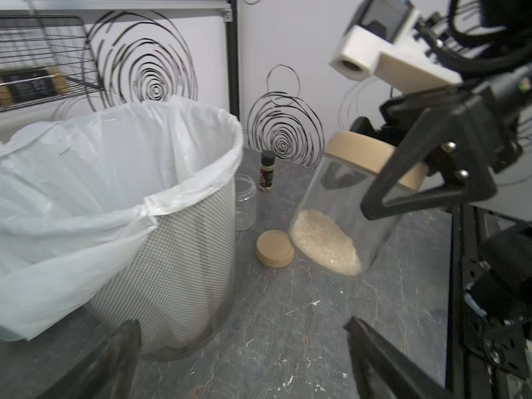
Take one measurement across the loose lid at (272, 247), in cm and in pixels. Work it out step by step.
True size ≈ 8.3 cm
Edge pixels: (265, 231), (282, 267)
Size in pixels = √((282 - 265)² + (267 - 231)²) = 40 px
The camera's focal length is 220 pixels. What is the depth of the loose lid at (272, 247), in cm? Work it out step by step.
Depth = focal length · true size / size in pixels = 220 · 8.3 / 40 = 45.7 cm
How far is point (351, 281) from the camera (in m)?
0.428
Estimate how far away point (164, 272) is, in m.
0.212
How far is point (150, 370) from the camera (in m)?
0.327
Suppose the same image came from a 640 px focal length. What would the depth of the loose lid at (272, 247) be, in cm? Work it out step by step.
Depth = focal length · true size / size in pixels = 640 · 8.3 / 40 = 132.8 cm
